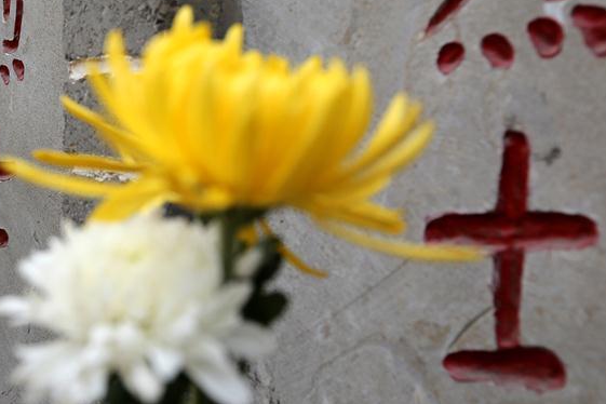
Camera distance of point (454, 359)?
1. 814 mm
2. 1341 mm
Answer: 1
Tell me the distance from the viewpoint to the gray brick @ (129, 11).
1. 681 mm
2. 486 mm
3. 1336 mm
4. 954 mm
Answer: 4
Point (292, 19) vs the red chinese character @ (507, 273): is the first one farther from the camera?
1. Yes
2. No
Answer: 1
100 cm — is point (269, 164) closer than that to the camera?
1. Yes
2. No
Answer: 1
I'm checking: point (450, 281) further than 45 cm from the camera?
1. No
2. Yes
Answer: 2
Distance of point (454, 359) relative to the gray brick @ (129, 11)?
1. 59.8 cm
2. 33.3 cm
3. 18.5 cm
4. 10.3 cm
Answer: 2
